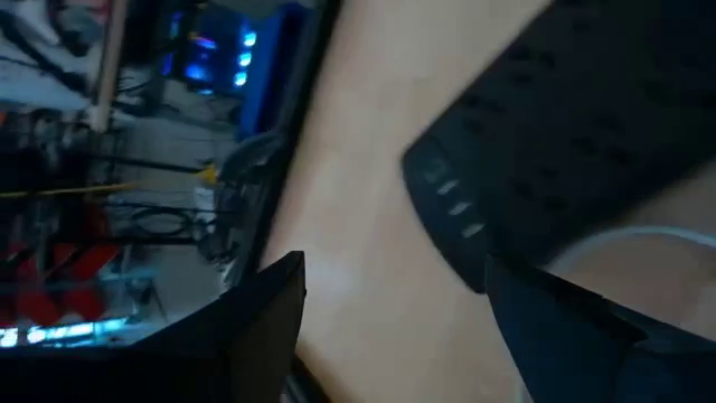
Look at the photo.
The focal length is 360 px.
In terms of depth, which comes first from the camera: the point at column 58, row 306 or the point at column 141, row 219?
point at column 141, row 219
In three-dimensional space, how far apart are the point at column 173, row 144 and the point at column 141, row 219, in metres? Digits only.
0.6
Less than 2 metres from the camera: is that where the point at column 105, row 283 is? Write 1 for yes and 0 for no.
0
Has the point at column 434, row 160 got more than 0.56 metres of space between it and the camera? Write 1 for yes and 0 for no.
0
